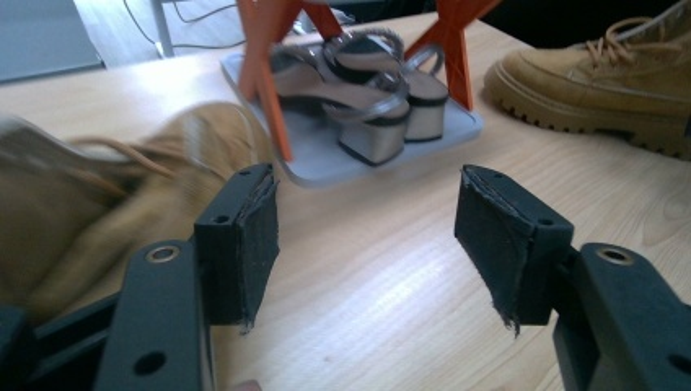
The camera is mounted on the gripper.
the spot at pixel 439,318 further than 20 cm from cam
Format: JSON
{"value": true}
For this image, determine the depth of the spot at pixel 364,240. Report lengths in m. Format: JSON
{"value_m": 0.290}
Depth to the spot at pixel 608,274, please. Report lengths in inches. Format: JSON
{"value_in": 2.6}
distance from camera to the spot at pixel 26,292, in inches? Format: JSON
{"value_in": 7.3}
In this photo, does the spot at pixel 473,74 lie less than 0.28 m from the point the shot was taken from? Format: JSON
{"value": false}
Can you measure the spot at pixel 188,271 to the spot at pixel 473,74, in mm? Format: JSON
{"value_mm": 536}
